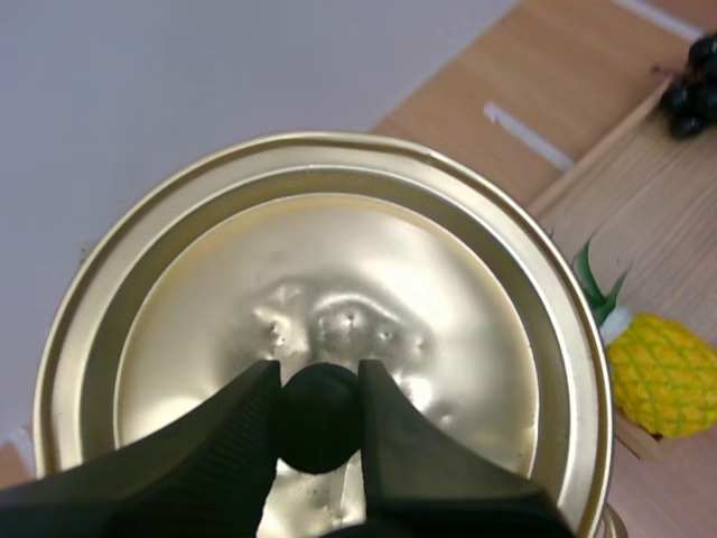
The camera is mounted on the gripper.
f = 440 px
**Question:** From where this photo was taken, how far away is pixel 493,267, in mm? Leave out the unit.
**Answer:** 145

**Question:** From where the camera stands, is pixel 503,33 or pixel 90,470 closer?
**Answer:** pixel 90,470

**Question:** What's the camera depth reading for pixel 101,434, in mm? Leave out the unit.
**Answer:** 139

**Question:** Pixel 233,392 and pixel 580,490: which is further from the camera?
**Answer:** pixel 580,490

**Question:** Pixel 346,432 — depth, in mm? Leave out the unit.
**Answer:** 110

**Question:** Find the distance between pixel 90,470 and pixel 580,490. [mm] Leave out the unit.
**Answer:** 126

